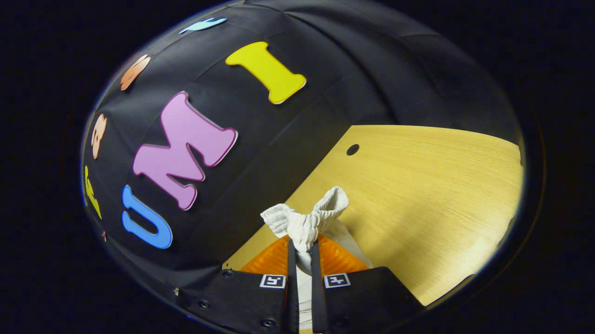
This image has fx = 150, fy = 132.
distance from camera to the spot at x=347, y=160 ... 19 in.
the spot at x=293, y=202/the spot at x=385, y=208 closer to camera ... The spot at x=385, y=208.
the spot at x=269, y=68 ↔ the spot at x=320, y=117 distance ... 12 in.
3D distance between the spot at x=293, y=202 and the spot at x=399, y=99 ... 24 in.
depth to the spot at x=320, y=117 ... 22 in.
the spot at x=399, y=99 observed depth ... 16 in.
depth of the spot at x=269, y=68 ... 16 in.
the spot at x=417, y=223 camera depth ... 7 in.
